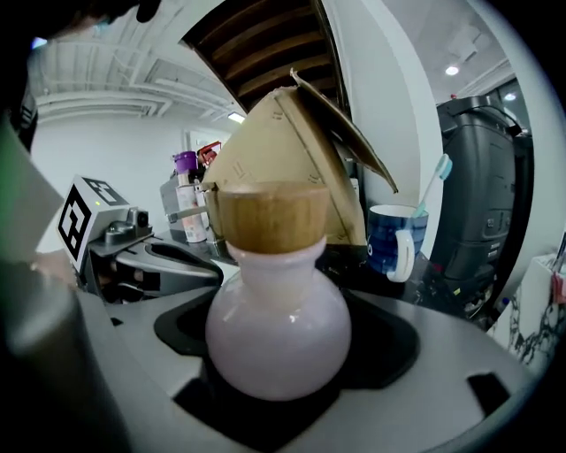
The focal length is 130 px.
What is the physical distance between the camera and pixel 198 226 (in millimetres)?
376

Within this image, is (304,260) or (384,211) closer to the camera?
(304,260)

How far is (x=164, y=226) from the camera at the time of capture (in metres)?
1.734

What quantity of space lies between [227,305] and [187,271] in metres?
0.065

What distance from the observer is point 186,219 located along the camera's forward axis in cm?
36.6

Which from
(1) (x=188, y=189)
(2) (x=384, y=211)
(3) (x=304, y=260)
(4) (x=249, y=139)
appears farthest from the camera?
(1) (x=188, y=189)

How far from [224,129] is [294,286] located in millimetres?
3555

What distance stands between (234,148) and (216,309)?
0.961 feet

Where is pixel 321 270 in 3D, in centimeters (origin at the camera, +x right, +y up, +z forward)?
(6.0, -7.3, 20.0)

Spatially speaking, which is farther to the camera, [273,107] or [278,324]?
[273,107]

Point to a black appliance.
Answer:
(482, 195)

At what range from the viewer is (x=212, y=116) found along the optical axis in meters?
2.090

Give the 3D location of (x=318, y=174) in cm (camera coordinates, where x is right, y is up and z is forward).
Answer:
(6.1, 8.5, 21.7)

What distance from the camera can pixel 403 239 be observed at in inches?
4.12

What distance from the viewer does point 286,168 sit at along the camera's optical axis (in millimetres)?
233

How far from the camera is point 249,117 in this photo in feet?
0.674

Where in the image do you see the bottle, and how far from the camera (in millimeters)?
(278, 327), 62 millimeters

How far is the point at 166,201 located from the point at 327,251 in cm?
111.6

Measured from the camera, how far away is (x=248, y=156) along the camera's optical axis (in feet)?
0.829
